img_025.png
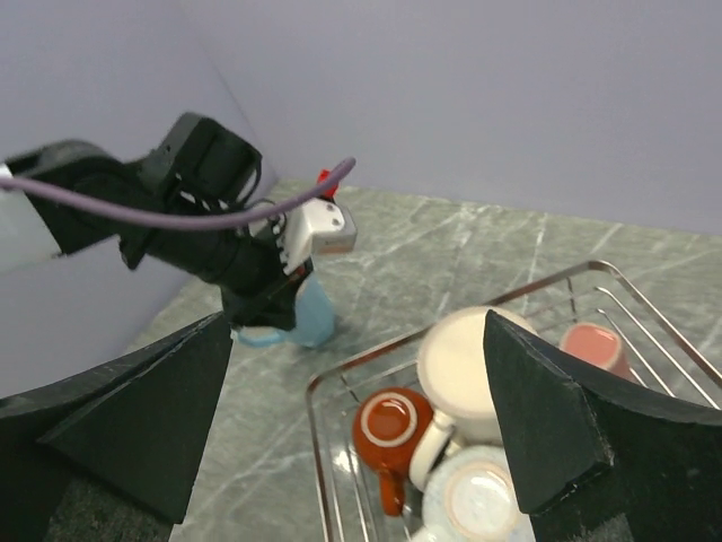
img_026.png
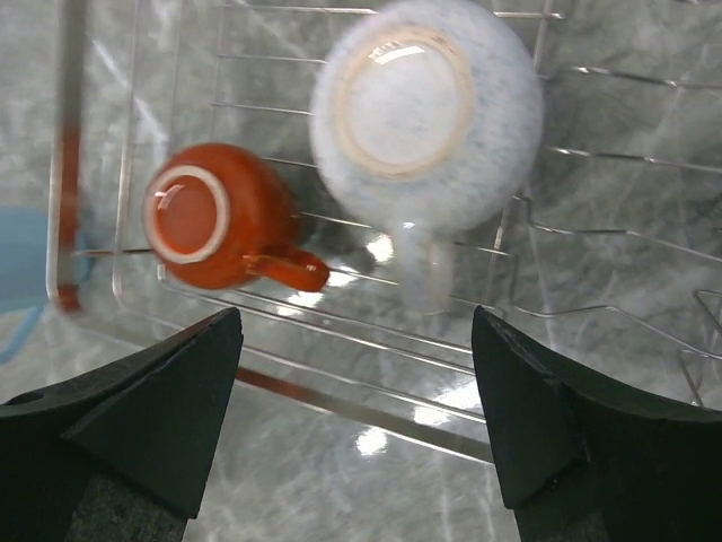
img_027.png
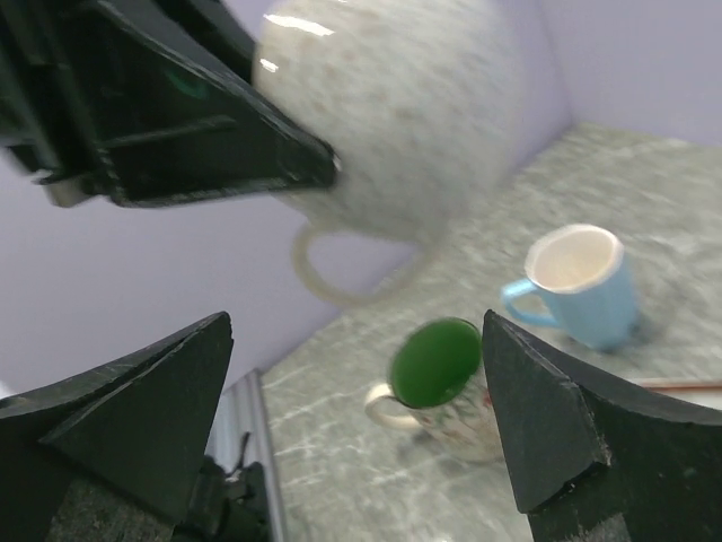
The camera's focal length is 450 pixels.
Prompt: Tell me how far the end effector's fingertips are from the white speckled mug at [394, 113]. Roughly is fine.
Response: about 3 in

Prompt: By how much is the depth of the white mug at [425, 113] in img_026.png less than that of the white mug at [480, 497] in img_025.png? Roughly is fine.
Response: 6 in

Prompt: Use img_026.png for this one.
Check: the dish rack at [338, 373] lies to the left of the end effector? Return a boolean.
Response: true

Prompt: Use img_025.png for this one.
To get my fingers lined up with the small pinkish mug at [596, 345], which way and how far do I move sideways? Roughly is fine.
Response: 7 in to the right

